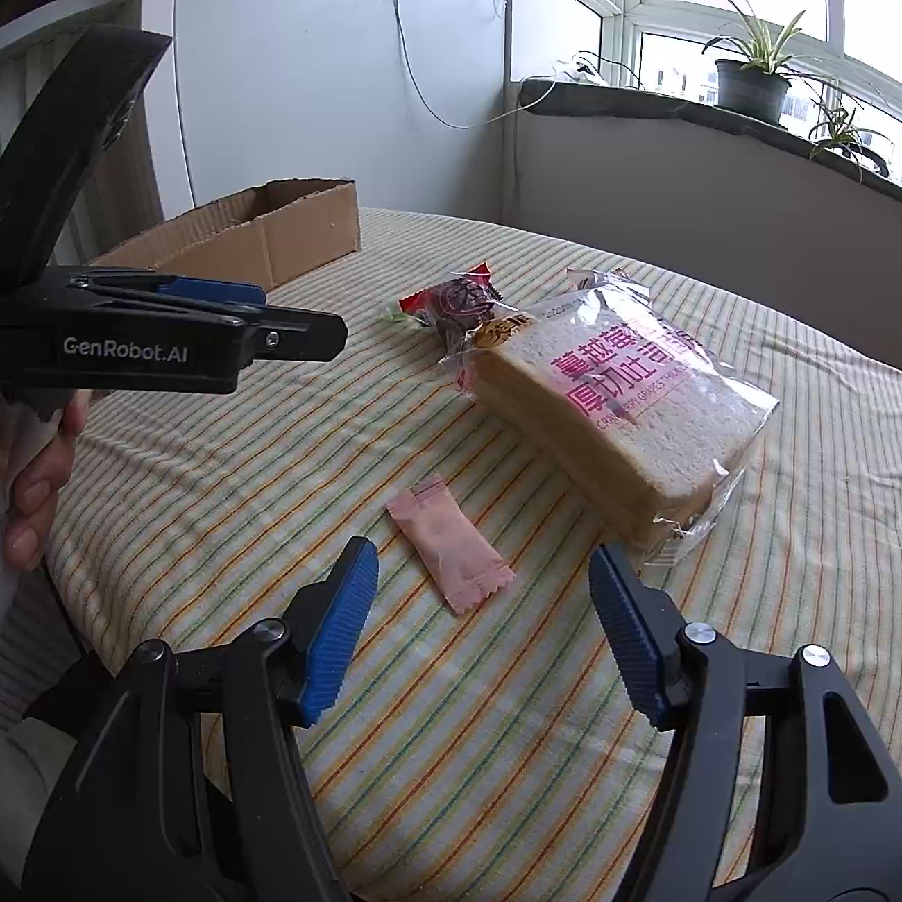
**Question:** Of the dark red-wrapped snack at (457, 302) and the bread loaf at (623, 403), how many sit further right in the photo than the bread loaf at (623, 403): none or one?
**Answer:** None.

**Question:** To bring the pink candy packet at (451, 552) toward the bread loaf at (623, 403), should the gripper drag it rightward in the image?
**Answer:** Yes.

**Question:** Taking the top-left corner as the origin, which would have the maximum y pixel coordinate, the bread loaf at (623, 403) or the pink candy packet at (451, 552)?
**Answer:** The pink candy packet.

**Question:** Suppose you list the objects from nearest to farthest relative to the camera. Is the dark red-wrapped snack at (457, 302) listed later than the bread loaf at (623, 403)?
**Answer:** Yes.

